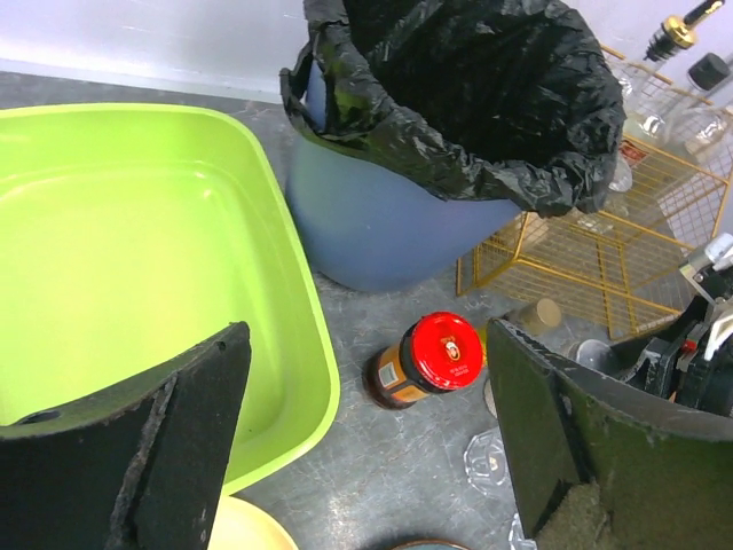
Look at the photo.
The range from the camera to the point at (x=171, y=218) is 47.2 centimeters.
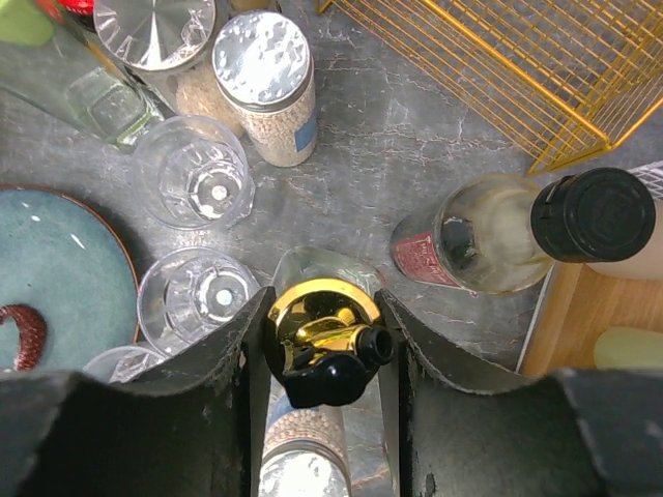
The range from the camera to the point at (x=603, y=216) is 12.8 centimeters.
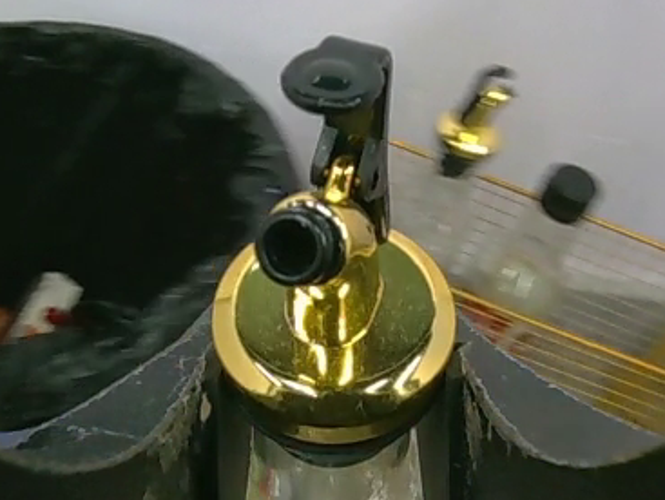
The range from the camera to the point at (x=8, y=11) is 55.5 centimeters.
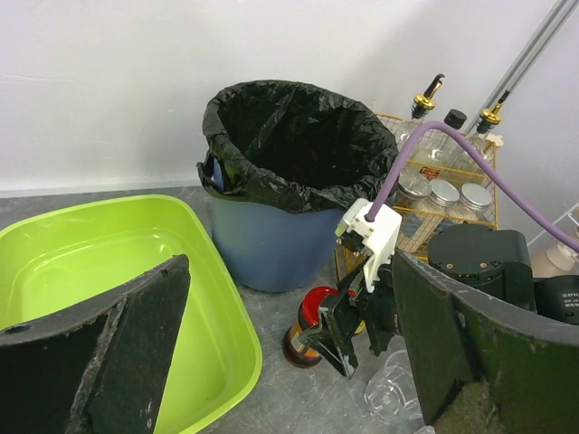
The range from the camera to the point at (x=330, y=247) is 52.2 centimeters.
